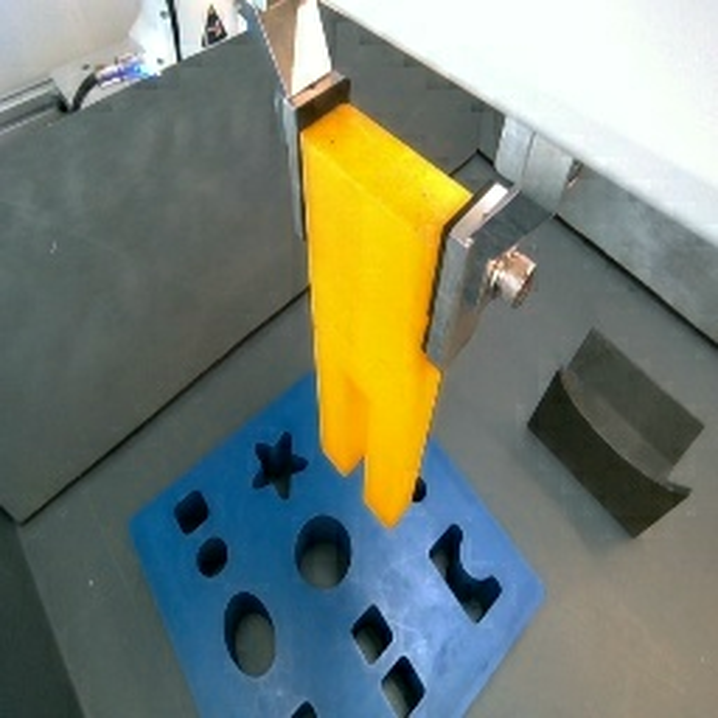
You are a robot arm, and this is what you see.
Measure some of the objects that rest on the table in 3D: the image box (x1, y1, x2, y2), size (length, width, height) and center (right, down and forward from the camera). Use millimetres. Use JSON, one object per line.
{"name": "black curved block", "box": [530, 331, 704, 536], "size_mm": [120, 115, 62], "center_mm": [249, 42, 420]}

